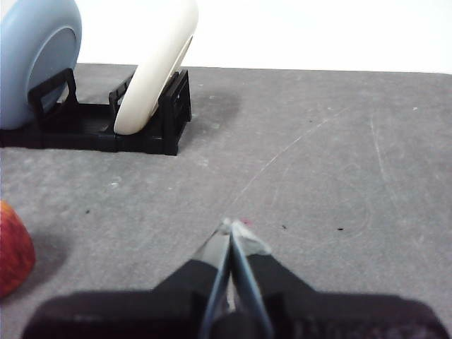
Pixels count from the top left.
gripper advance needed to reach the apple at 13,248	8 centimeters.
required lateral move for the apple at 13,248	Left.
